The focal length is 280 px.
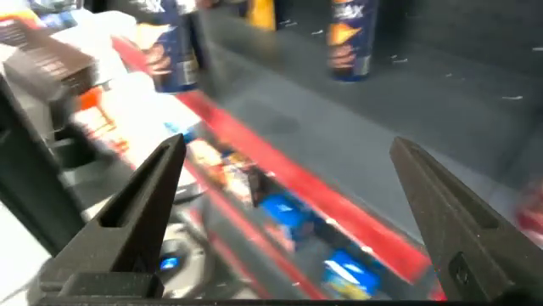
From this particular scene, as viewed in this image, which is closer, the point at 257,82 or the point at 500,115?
the point at 500,115

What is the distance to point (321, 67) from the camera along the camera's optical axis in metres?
0.502

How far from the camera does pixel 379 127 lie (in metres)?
0.395

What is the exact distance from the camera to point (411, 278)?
30.4 cm

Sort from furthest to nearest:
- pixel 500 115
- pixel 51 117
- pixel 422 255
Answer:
pixel 51 117, pixel 500 115, pixel 422 255

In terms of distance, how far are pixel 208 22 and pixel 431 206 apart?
0.736 metres

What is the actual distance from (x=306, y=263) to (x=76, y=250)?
0.697 metres

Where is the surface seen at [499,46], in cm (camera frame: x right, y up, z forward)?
(33.2, 15.5, 39.7)

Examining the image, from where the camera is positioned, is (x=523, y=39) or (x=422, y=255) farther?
(x=523, y=39)

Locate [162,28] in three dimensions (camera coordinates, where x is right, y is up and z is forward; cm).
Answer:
(-14.6, 16.9, 37.3)

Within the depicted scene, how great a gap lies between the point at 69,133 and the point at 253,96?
361 millimetres

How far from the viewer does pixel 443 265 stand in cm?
8.8

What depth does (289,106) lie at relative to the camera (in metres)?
0.448

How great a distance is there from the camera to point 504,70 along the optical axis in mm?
407

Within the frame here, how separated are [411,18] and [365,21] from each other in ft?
0.334

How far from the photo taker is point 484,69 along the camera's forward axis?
42.3cm

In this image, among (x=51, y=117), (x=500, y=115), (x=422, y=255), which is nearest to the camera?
(x=422, y=255)

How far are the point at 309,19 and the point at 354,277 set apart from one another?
1.849ft

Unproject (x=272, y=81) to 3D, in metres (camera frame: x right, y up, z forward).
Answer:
(0.004, 0.129, 0.498)

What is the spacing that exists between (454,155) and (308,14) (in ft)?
1.370

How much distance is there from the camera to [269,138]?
1.343ft

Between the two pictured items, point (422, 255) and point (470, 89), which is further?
point (470, 89)

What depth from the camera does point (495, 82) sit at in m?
0.409
